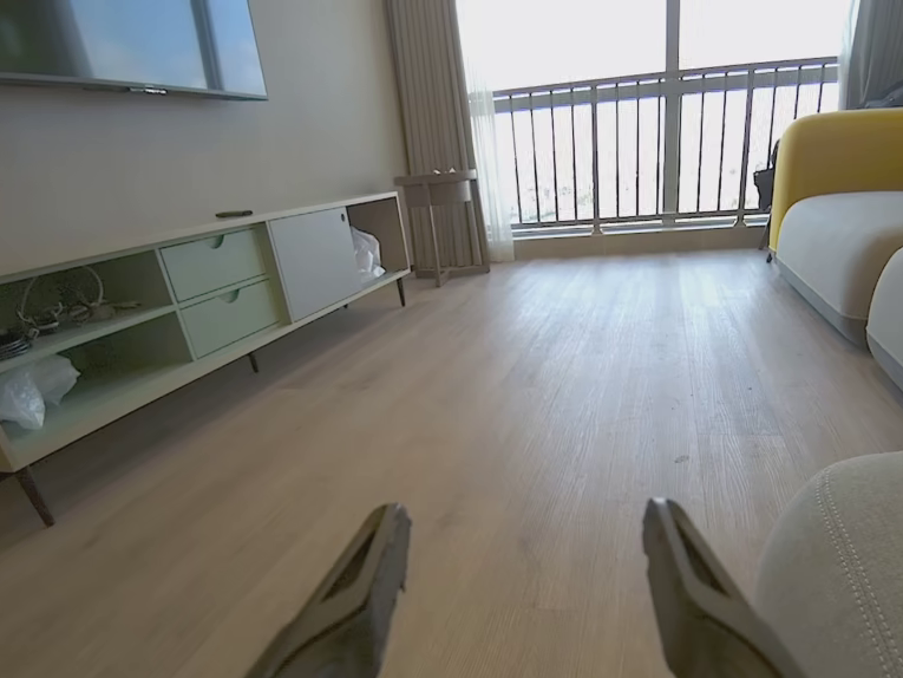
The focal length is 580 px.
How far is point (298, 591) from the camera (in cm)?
92.8
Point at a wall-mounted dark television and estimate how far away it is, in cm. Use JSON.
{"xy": [125, 45], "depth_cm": 150.6}
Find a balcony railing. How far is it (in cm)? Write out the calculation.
Pixel: (629, 149)
Endpoints: (664, 75), (678, 218)
Size in the image = sqrt((678 - 664)^2 + (218 - 75)^2) = 144 px
Real size: about 74.7 cm
Depth = focal length * real size / size in the image = 580 * 74.7 / 144 = 300.9 cm
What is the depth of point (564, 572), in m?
0.910
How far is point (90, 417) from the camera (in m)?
1.211
